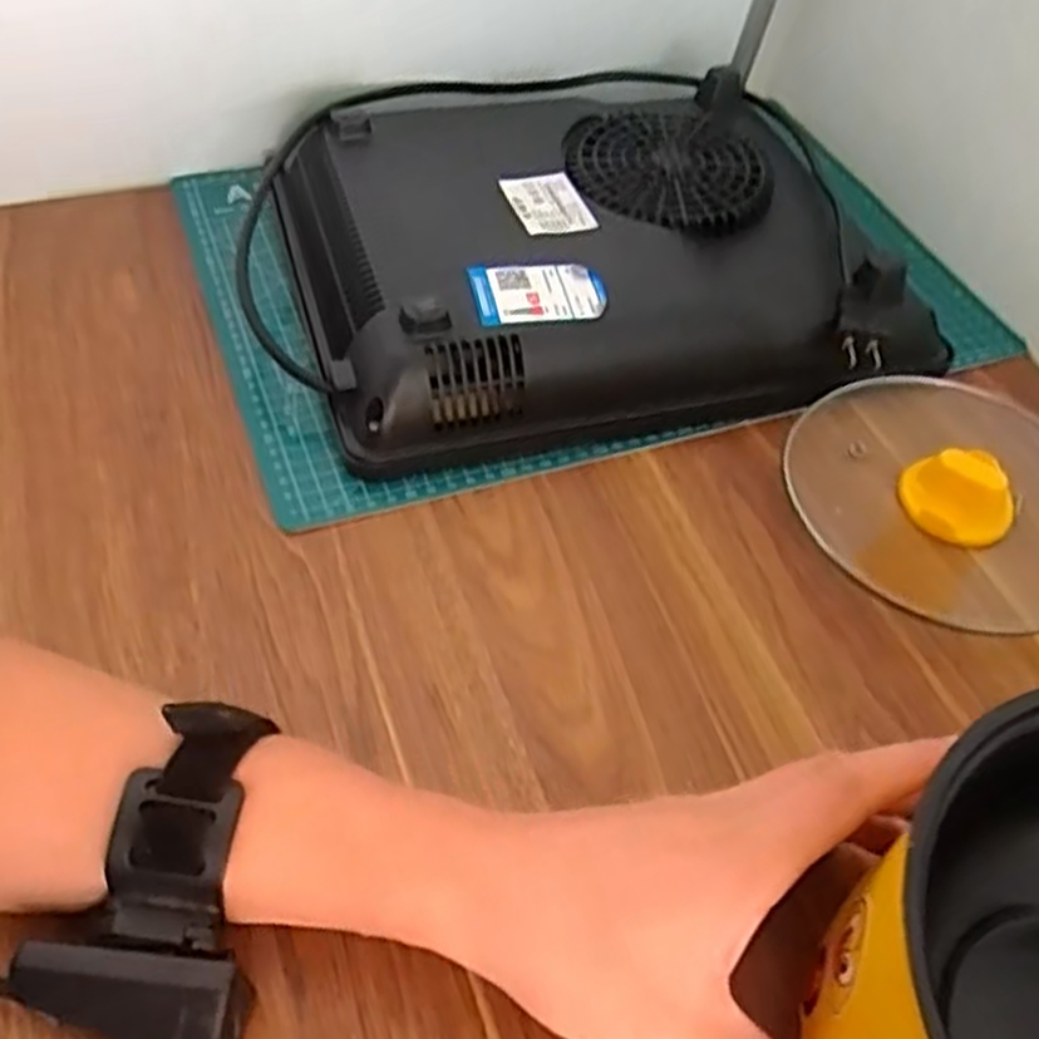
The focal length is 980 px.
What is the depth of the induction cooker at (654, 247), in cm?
56.5
